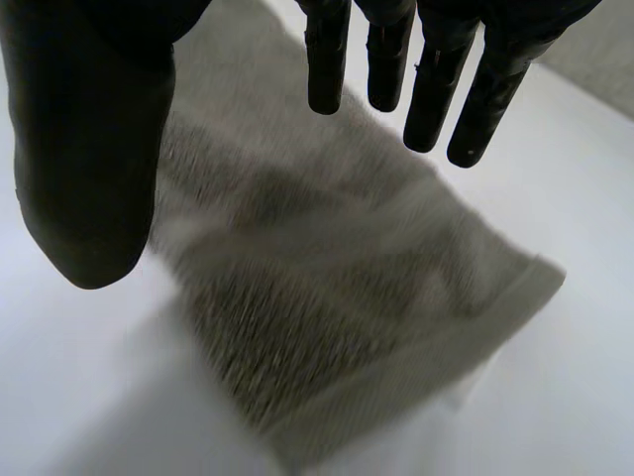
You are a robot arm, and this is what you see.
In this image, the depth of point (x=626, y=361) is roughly 24 cm.
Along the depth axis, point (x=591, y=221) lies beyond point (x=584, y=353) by 9 cm.
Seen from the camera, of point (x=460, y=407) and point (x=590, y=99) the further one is point (x=590, y=99).
